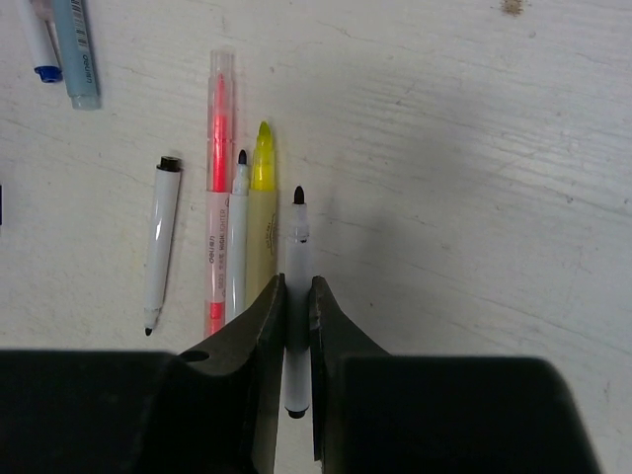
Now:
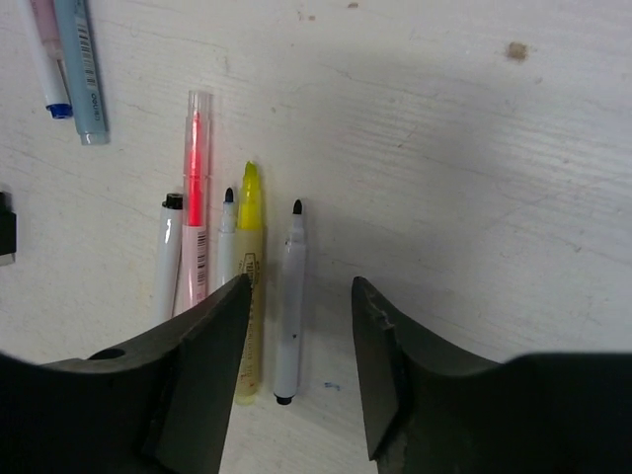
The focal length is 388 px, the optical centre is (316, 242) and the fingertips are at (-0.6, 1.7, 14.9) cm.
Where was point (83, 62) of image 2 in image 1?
[74, 22]
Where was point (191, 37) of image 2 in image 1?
out of view
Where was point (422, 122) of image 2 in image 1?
[419, 79]
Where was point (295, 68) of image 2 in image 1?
[294, 27]
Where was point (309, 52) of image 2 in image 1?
[307, 10]
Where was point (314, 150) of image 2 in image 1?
[314, 109]
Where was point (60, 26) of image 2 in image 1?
out of view
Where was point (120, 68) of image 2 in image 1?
[113, 29]
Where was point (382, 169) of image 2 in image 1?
[381, 126]
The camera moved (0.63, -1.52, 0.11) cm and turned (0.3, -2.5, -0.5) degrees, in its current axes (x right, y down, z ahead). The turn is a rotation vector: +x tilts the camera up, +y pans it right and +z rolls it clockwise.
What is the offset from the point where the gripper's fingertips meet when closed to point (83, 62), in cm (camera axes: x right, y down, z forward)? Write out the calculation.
Match in image 1: (74, 22)
Lens distortion: small
Without the rotation = (74, 22) rotated by (-0.3, 2.5, 0.5) degrees = (99, 28)
Parallax in y = 28 - 62 = -34 px
Pixels from centre = 28 - 242 = -214 px
Depth = (focal length * move down - pixels from centre * move ahead) / parallax = (388 * (-1.52) - (-214) * 0.11) / (-34) = (-589.76 - (-23.54)) / (-34) = -566.22 / (-34) = 16.7 cm
Right of the camera: about -10.2 cm
Down from the camera: about -7.8 cm
From the fingertips = (right, down, depth) - fingertips = (-10.2, -7.8, 16.7) - (-0.6, 1.7, 14.9) = (-9.6, -9.5, 1.8) cm
Between the fingers? no
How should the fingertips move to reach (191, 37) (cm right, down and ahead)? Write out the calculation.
Match in image 1: out of view, so can't triangulate
Estimated depth: about 15.3 cm
Right of the camera = (x - centre x) * depth / focal length = (191 - 316) * 15.3 / 388 = -4.9 cm
Down from the camera = (y - centre y) * depth / focal length = (37 - 242) * 15.3 / 388 = -8.1 cm
From the fingertips = (right, down, depth) - fingertips = (-4.9, -8.1, 15.3) - (-0.6, 1.7, 14.9) = (-4.3, -9.8, 0.4) cm
Between the fingers? no
